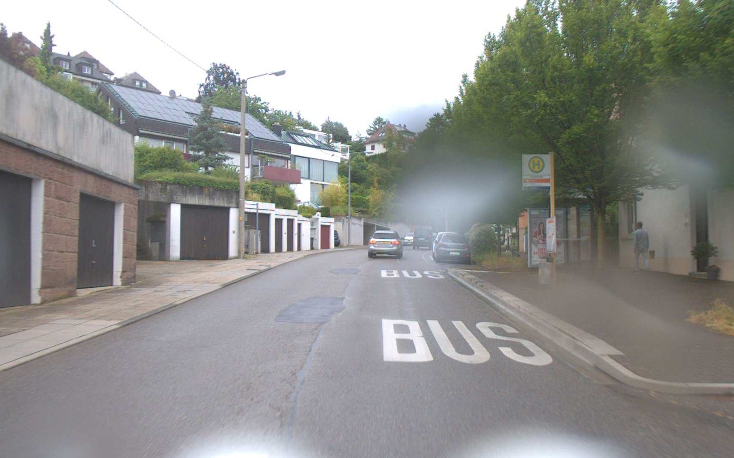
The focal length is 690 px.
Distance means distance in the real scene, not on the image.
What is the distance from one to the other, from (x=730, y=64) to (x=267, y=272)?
1618 cm

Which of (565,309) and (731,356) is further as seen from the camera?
(565,309)

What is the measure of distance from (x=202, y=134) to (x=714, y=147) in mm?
48206

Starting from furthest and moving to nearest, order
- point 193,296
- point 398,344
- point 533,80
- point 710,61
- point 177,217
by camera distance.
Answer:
point 177,217
point 533,80
point 193,296
point 710,61
point 398,344

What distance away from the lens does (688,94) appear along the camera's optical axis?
1056cm

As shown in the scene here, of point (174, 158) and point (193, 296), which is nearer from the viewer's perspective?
point (193, 296)

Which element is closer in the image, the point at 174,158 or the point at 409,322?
the point at 409,322

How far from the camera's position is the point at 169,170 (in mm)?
31002

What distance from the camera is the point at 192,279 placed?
1901 cm

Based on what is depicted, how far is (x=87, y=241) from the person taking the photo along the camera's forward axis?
1609cm

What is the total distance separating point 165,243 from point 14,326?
2021cm

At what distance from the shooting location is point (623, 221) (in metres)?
26.7

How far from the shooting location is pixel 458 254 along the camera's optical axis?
1327 inches

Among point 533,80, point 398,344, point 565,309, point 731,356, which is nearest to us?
point 731,356

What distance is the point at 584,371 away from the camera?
788 cm

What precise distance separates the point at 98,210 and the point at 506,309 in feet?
32.3

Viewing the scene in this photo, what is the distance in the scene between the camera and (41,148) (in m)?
13.7

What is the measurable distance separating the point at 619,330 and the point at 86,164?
11951 mm

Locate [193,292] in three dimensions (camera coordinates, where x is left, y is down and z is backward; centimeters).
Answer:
(400, 140, -1598)

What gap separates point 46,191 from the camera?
13739 millimetres

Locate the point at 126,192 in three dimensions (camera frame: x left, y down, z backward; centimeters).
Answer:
(617, -90, -1791)

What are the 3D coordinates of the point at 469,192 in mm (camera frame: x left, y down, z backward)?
(-5063, -1727, -33962)

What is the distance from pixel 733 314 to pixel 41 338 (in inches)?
412
